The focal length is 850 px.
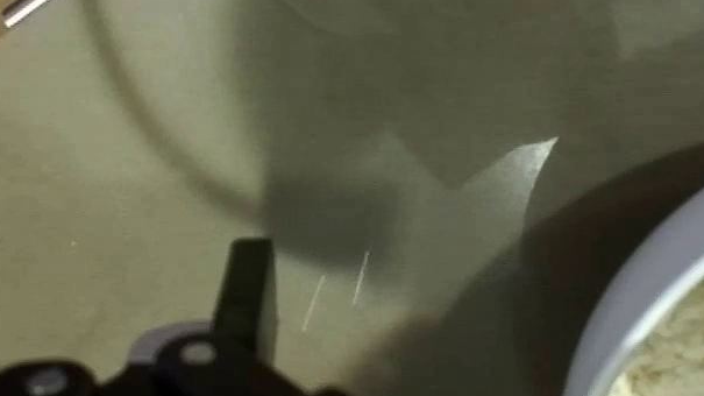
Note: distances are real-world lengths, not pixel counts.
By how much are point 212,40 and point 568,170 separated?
0.320ft

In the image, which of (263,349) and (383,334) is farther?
(383,334)

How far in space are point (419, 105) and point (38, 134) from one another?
10.5 centimetres

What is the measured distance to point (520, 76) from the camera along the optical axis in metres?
0.21

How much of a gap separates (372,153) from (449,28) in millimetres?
38

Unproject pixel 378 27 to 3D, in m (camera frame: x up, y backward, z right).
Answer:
(0.043, -0.213, 0.007)

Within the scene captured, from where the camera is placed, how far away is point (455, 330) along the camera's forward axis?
9.42 inches

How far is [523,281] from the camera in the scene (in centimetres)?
23.2

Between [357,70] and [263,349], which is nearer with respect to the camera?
[263,349]

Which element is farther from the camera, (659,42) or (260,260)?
(659,42)

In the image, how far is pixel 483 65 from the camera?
0.698 feet

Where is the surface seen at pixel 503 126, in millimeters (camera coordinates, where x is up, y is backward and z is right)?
(18, -218, 39)

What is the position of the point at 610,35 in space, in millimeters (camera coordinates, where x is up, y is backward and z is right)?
(39, -206, 62)

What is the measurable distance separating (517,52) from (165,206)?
0.341ft

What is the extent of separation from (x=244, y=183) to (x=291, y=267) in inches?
1.07

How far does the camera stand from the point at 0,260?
0.25m

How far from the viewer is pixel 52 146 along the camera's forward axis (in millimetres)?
236

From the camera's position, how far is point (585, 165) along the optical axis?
21.8 cm

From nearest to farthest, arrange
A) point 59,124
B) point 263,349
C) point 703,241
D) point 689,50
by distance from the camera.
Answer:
point 263,349, point 703,241, point 689,50, point 59,124

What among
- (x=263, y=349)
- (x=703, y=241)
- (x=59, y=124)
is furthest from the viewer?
(x=59, y=124)

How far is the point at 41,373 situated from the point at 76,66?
137 millimetres

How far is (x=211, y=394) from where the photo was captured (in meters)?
0.11

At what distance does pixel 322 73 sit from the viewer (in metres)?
0.22
